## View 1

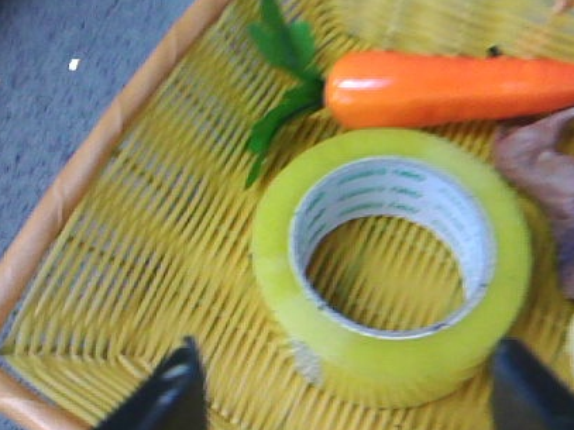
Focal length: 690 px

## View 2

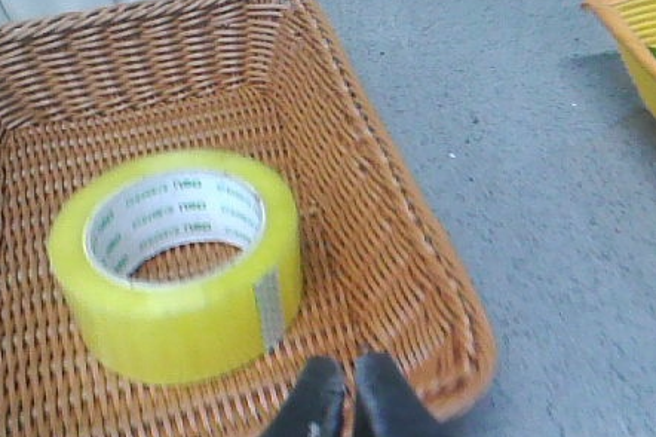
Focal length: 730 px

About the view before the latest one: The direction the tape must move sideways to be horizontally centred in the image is left.
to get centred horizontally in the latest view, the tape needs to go right.
